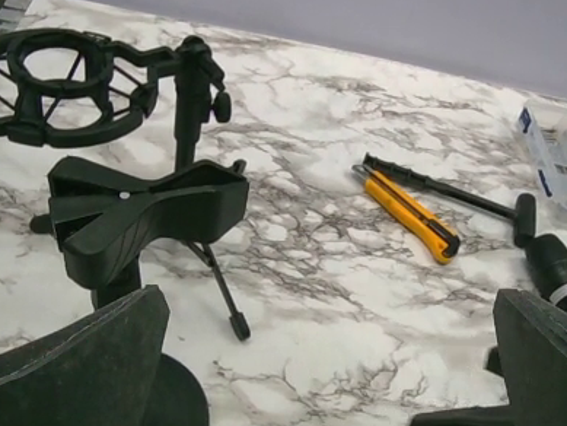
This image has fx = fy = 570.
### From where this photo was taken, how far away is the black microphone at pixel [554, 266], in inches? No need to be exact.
Approx. 21 in.

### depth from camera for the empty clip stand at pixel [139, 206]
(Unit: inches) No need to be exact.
Approx. 9 in.

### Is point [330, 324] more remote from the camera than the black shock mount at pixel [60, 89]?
Yes.

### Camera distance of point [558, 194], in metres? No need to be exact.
Approx. 0.63 m.

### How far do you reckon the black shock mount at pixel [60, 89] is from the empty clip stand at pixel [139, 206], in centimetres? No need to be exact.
Approx. 12 cm.

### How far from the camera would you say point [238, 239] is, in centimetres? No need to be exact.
Approx. 53 cm.

